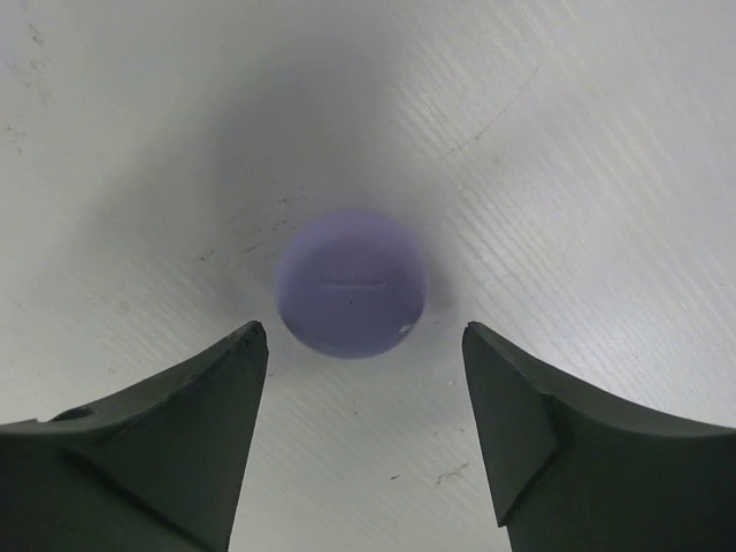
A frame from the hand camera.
(1) Quick one: depth of the spot at pixel (711, 277)?
Solution: About 15.9cm
(2) Give me the depth of the spot at pixel (94, 60).
Solution: About 13.0cm
(3) Is the separation between the spot at pixel (143, 403) and the camera under 20cm?
Solution: Yep
(4) Between the spot at pixel (366, 449) and the spot at pixel (711, 277), how far is it?
Solution: About 14.5cm
(5) Camera-to-spot at pixel (366, 449) range?
Solution: About 18.5cm
(6) Tell me how far into the scene the spot at pixel (267, 395) sits, measured from the camera.
Solution: About 17.5cm
